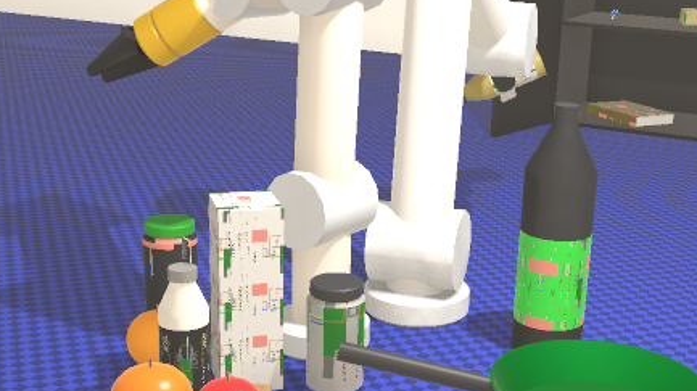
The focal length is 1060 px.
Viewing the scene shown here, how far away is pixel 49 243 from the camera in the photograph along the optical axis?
1.673m

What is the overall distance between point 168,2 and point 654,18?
1729mm

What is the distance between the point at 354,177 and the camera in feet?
4.139

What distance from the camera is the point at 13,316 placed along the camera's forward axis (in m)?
1.387

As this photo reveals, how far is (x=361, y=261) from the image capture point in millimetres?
1625

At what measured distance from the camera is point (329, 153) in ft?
4.001

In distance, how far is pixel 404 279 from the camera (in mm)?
1390

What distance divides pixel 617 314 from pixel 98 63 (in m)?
0.787

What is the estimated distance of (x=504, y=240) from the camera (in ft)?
5.723

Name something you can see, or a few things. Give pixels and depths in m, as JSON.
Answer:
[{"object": "jar", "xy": [332, 329], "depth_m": 1.149}, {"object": "box", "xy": [247, 287], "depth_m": 1.149}]

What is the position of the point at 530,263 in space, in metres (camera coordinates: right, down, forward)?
(0.220, 0.082, 1.263)

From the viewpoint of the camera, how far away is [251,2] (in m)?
1.361

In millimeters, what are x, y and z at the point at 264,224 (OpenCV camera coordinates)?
(-89, 31, 1135)
